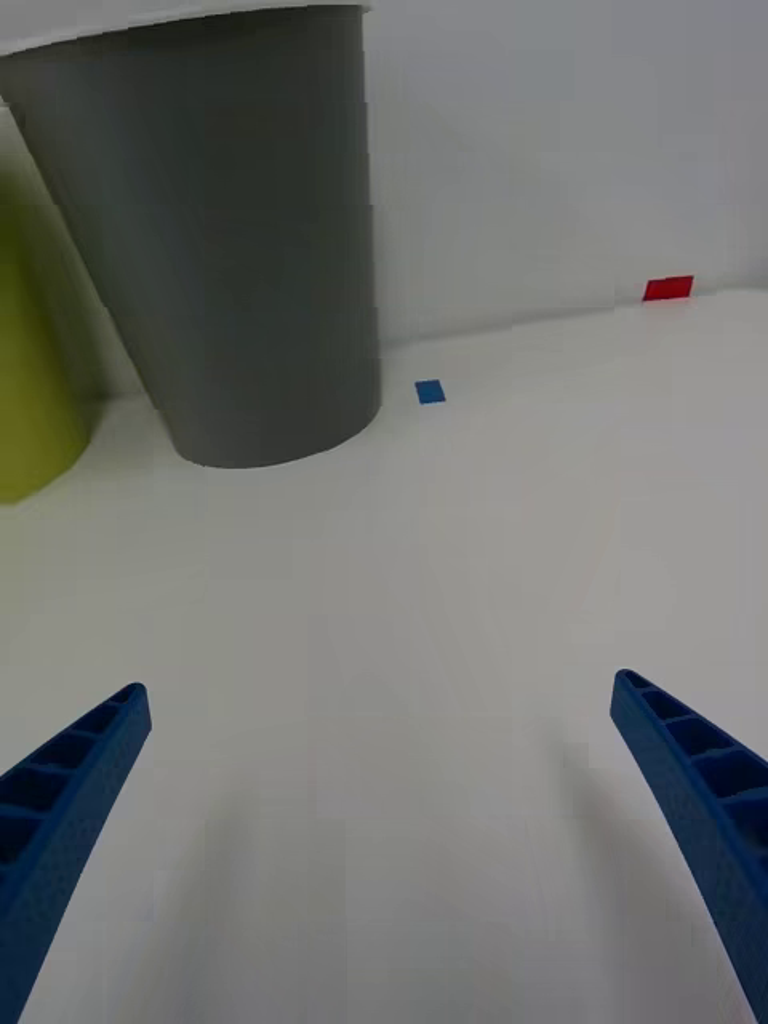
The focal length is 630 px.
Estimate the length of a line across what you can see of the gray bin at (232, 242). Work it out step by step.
Physical size ≈ 16.9 cm
Edge pixels: (72, 239), (371, 227)
Size in pixels = √((371 - 72)² + (239 - 227)²) = 299 px
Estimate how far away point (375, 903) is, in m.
0.182
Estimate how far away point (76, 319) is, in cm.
50.0
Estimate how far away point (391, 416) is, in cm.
44.2
